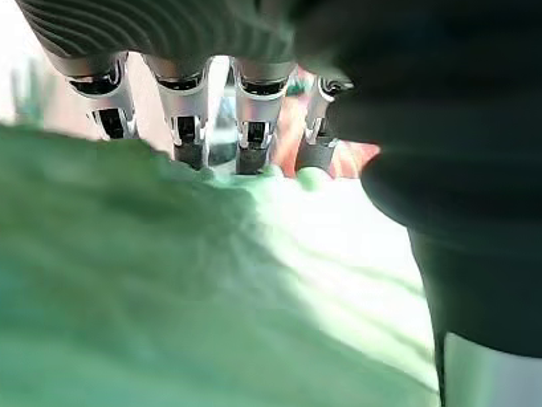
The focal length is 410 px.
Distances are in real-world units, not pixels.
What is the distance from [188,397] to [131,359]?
0.012 meters

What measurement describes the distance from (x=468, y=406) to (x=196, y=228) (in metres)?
0.073

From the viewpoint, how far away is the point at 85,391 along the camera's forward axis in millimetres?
62

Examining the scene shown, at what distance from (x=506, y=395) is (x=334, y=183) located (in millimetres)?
102

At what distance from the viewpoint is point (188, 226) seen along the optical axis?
0.111 metres

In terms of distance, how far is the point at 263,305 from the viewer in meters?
0.103

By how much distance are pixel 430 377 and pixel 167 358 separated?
0.219 ft

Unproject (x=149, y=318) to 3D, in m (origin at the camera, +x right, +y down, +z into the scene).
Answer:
(-0.025, 0.023, 0.080)

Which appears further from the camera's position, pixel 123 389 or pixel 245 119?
pixel 245 119

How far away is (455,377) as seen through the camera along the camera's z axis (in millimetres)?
68

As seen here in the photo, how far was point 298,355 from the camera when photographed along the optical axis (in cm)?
9.0

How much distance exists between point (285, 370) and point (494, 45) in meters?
0.067

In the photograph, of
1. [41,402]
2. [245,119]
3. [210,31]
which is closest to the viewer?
[41,402]

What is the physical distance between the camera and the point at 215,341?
84 millimetres

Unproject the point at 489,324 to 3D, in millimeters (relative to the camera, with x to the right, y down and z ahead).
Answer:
(29, 16, 57)

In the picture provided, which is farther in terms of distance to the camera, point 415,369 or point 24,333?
point 415,369

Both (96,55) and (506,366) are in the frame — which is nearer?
(506,366)

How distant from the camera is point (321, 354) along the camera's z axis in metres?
0.094

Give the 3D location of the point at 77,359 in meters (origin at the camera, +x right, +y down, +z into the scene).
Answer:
(-0.033, 0.027, 0.065)

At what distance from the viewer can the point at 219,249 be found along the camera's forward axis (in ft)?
0.359

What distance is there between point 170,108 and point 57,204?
0.242 ft

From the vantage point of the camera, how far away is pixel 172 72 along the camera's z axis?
13.0cm

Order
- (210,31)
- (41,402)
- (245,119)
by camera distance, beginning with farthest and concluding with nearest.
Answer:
(245,119), (210,31), (41,402)
